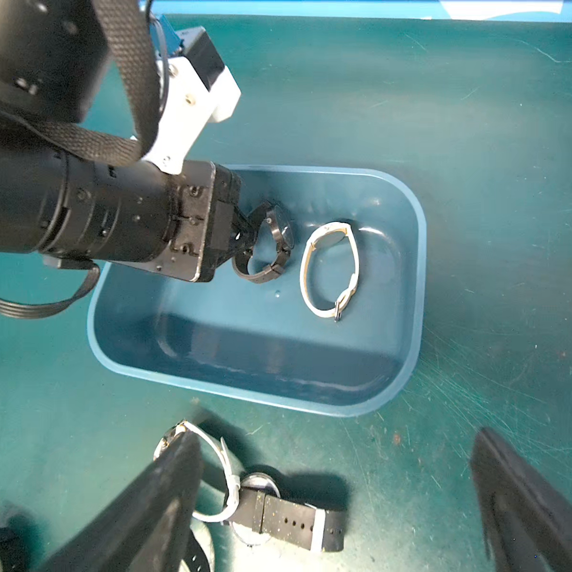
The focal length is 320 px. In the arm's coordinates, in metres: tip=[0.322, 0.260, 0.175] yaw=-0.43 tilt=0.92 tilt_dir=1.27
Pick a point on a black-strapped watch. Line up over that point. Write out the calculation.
Black-strapped watch: pixel (269, 215)
Spot straight below the gripper: (364, 449)
Error right in the image ≈ -0.070 m
Error up in the image ≈ 0.165 m
Image right, in the arm's axes = (cos(yaw), sin(yaw)) = (cos(-0.43), sin(-0.43)) = (0.909, -0.417)
Image up, in the arm's axes = (-sin(yaw), cos(yaw)) = (0.417, 0.909)
Move = error right × image right + error up × image up = -0.070 × (0.909, -0.417) + 0.165 × (0.417, 0.909) = (0.005, 0.179) m
Target = tip + move = (0.322, 0.260) + (0.005, 0.179) = (0.327, 0.439) m
Distance to move = √(0.005² + 0.179²) = 0.179 m
Already lined up (within 0.02 m)? 0.179 ≥ 0.02, so no
